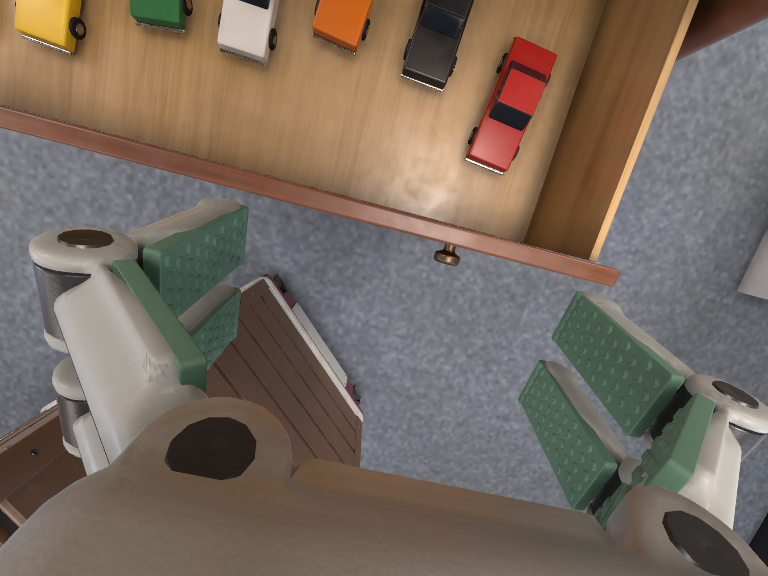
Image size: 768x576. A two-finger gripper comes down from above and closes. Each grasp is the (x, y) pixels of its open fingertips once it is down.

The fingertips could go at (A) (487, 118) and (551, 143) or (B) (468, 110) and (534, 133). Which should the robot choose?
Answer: B

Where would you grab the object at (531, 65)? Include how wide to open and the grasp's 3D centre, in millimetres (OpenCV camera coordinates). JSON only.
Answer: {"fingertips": [[476, 92], [536, 126]], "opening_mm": 85, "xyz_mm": [149, -216, 432]}

